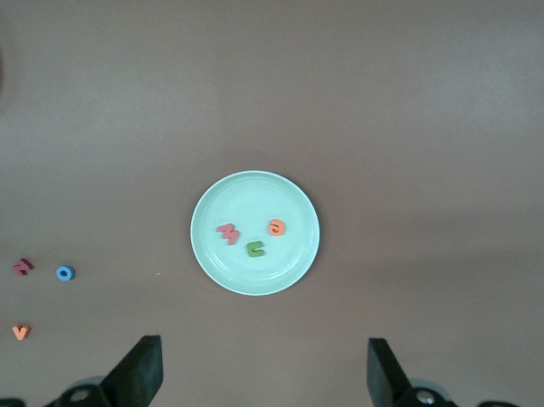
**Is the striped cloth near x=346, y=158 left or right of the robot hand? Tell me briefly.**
I can't spot any striped cloth.

**Report fingertip-to-green plate range. Tell me briefly.**
Distance from the fingertips to the green plate: 41.4 cm.

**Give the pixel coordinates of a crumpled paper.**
I can't spot any crumpled paper.

